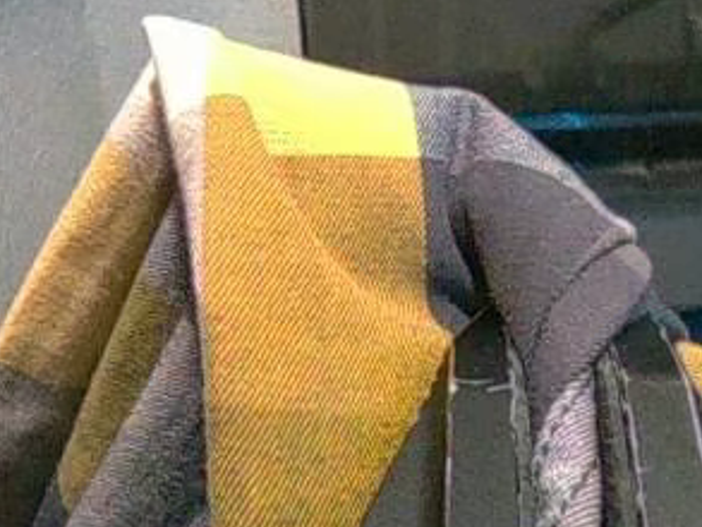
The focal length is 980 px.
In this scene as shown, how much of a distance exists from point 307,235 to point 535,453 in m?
0.032

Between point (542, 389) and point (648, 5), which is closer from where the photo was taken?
point (542, 389)

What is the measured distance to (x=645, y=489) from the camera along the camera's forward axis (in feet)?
0.247

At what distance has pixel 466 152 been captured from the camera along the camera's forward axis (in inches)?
4.38

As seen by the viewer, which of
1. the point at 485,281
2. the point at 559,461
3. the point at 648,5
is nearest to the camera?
the point at 559,461

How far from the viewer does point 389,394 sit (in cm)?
9.4

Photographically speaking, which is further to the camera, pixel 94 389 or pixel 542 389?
pixel 94 389

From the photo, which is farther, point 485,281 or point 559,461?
point 485,281

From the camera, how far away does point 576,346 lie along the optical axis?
0.303 feet

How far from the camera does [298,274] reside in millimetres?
98

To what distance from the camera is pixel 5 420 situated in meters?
0.114

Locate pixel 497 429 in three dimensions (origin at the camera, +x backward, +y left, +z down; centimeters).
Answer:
(-8.4, -1.3, 1.4)

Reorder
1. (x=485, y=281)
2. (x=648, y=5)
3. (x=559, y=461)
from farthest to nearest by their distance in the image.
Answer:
1. (x=648, y=5)
2. (x=485, y=281)
3. (x=559, y=461)

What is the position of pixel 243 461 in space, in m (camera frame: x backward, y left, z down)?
(-0.088, 0.009, 0.017)

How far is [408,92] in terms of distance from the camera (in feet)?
0.377

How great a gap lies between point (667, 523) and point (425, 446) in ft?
0.071

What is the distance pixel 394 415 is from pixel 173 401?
2.3 centimetres

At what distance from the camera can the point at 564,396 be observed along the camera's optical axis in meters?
0.089

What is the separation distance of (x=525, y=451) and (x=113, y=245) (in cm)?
5.0

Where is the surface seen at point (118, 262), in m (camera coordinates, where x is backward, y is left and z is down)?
(-0.108, 0.025, 0.000)

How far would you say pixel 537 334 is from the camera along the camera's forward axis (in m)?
0.095

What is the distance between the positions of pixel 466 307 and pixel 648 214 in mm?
374
